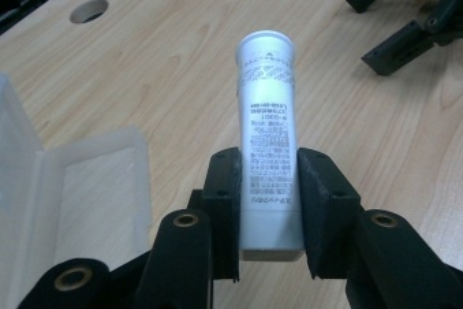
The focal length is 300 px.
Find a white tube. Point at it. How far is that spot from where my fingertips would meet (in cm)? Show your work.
Where the fingertips would meet: at (265, 184), depth ≈ 11.4 cm
White tube: at (267, 129), depth ≈ 10.4 cm
Forward = object depth − fingertip depth = 10.4 − 11.4 = -1.0 cm
Right of the fingertips ≈ 0.0 cm
Down from the fingertips ≈ -2.0 cm
Distance = √(forward² + right² + down²) = √((-1.0)² + 0.0² + (-2.0)²) = 2.2 cm
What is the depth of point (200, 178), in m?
0.204
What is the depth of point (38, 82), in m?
0.296
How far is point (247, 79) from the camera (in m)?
0.118
